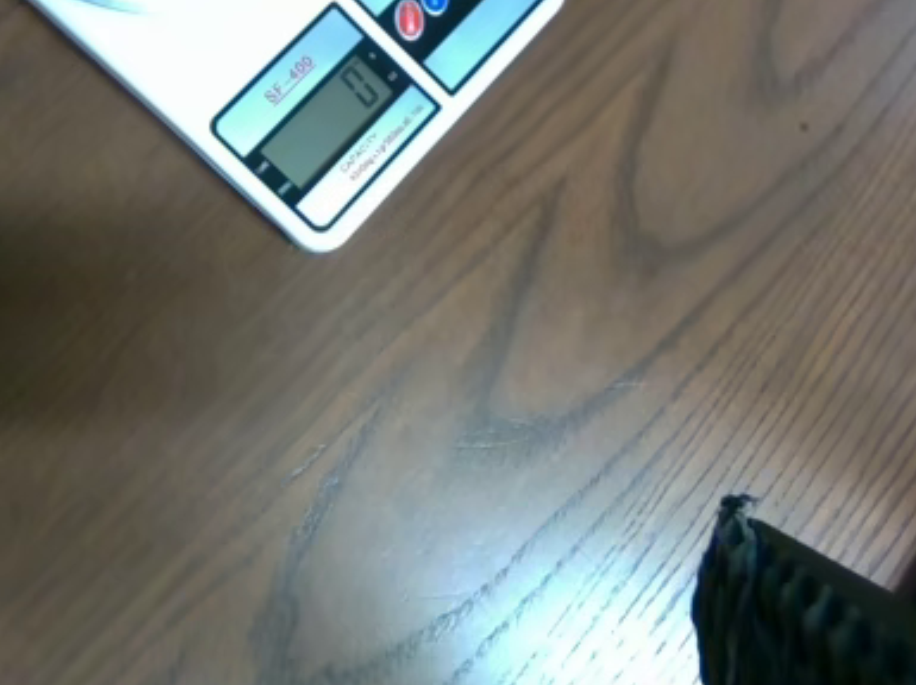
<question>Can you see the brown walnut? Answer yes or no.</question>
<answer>No</answer>
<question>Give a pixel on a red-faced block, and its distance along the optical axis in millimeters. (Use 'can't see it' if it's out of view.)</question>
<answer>can't see it</answer>
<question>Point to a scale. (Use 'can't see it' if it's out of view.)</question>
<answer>x=317, y=74</answer>
